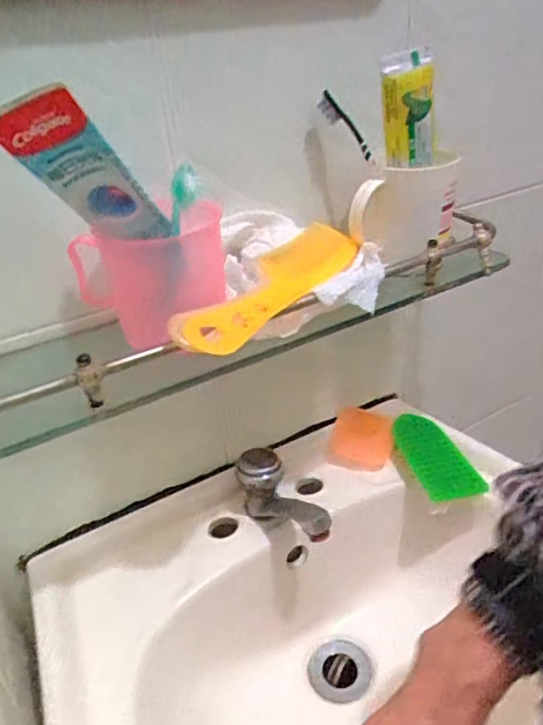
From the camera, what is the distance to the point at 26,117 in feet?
0.964

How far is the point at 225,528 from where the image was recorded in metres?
0.533

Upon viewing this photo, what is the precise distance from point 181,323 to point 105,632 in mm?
267

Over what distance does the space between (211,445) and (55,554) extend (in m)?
0.193

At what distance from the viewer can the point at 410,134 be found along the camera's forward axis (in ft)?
1.455

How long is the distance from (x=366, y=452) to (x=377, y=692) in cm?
23.3

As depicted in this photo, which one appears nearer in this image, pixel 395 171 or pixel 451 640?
pixel 451 640

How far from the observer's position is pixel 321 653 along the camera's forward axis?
54.5cm

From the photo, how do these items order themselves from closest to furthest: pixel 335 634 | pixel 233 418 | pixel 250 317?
pixel 250 317, pixel 335 634, pixel 233 418

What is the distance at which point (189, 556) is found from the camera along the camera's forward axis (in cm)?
51.3

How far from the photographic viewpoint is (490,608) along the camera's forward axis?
0.288 metres

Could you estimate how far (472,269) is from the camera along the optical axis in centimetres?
49.0

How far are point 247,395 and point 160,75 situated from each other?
1.085ft

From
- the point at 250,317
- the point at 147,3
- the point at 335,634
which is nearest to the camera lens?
the point at 250,317

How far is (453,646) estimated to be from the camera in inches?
11.54

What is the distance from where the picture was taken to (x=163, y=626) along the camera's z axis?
457mm

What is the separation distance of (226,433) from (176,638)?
0.224m

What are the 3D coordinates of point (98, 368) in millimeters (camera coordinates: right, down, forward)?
(-112, 4, 352)

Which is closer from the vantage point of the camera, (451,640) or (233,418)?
(451,640)

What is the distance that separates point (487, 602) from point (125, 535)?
353 mm

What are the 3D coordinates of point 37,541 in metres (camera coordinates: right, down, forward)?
(-0.223, 0.171, 0.520)

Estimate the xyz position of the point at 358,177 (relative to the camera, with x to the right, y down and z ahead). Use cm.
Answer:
(8.4, -17.8, 52.7)

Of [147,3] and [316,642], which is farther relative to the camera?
[316,642]
